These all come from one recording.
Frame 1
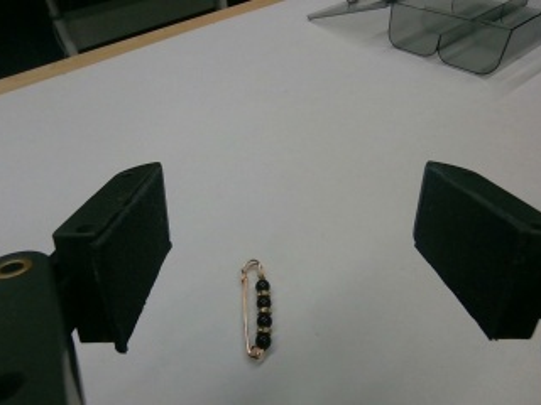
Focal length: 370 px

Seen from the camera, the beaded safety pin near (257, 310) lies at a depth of one hundred ninety-two millimetres.
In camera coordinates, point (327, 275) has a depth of two hundred five millimetres.
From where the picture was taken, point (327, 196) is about two hundred forty-nine millimetres away.
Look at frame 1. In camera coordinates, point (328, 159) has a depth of two hundred seventy-seven millimetres.
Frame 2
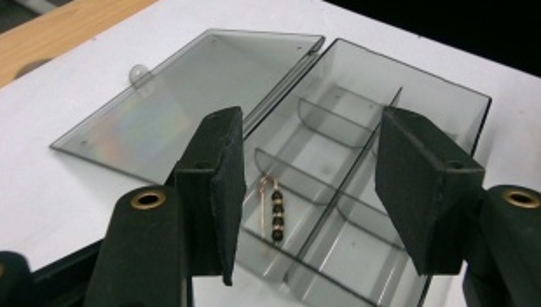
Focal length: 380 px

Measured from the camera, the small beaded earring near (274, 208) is two hundred forty-two millimetres away.
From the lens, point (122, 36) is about three hundred sixty-two millimetres away.
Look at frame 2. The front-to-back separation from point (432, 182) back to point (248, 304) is one hundred twenty-six millimetres.
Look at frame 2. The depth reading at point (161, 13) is three hundred ninety-two millimetres.
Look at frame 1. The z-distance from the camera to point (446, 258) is ninety-six millimetres.
